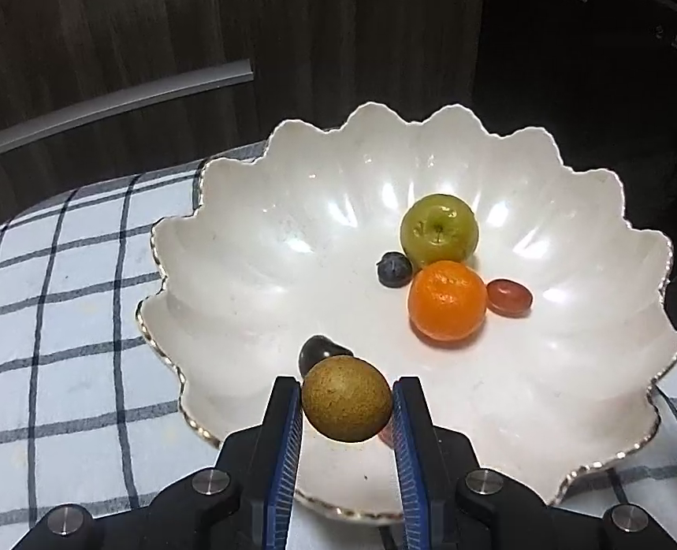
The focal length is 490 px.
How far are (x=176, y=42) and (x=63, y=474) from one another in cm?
63.2

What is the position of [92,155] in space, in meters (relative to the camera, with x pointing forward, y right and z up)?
(0.705, -0.405, 0.195)

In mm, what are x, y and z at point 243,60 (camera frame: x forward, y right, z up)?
(703, -152, 340)

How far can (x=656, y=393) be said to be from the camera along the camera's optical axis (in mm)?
225

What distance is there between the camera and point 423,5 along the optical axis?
2.400 feet

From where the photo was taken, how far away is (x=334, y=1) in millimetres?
682

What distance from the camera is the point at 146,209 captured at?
1.206ft

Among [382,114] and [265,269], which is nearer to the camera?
[265,269]

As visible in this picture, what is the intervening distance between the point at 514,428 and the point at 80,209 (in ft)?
1.21

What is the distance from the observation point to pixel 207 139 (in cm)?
77.3

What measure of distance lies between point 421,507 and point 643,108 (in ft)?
2.00

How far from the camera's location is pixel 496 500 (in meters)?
0.07

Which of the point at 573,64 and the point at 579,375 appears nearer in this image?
the point at 579,375

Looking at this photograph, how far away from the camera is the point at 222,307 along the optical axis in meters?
0.27

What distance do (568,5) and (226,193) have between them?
0.56 meters

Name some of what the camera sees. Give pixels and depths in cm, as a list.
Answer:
- scalloped white bowl (272, 236): 31.5 cm
- mandarin (447, 300): 24.8 cm
- blueberry (394, 269): 29.2 cm
- green apple-like fruit (438, 230): 27.4 cm
- small brown-green round fruit (347, 399): 11.1 cm
- red grape (509, 296): 27.0 cm

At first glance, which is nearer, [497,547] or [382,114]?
[497,547]

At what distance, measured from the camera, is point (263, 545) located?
0.07 meters
